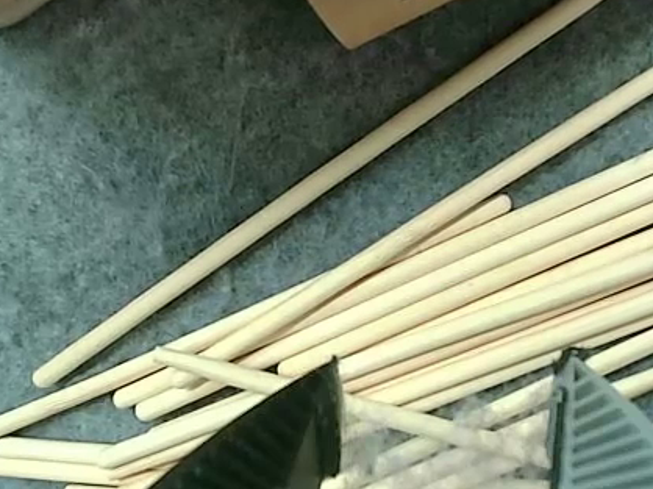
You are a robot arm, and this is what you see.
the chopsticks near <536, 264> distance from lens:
17 centimetres
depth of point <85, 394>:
19 centimetres
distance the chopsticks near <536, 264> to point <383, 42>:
7 centimetres
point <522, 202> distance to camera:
18 centimetres
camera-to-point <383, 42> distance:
18 centimetres
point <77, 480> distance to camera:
20 centimetres
